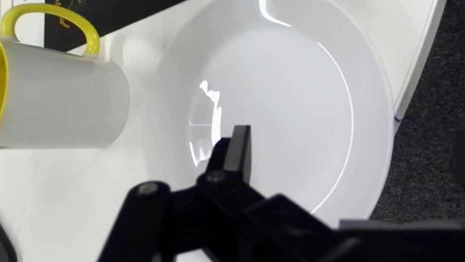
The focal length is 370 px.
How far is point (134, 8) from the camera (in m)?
0.336
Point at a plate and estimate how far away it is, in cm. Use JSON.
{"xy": [283, 77], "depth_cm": 25.2}
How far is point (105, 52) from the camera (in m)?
0.353
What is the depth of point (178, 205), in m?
0.111
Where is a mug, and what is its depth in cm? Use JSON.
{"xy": [59, 96], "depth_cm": 27.4}
